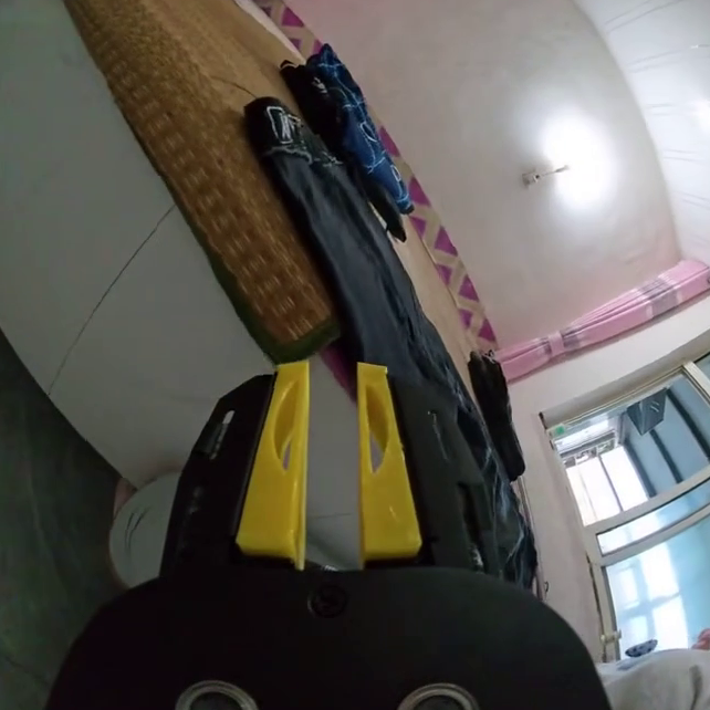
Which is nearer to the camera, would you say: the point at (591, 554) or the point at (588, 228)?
The point at (591, 554)
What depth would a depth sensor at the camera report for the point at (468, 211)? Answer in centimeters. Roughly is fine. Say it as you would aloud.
One hundred ninety-nine centimetres
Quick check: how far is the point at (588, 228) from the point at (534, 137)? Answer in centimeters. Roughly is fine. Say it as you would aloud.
Seventy-seven centimetres
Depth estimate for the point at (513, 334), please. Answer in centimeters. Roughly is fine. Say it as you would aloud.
Two hundred forty centimetres
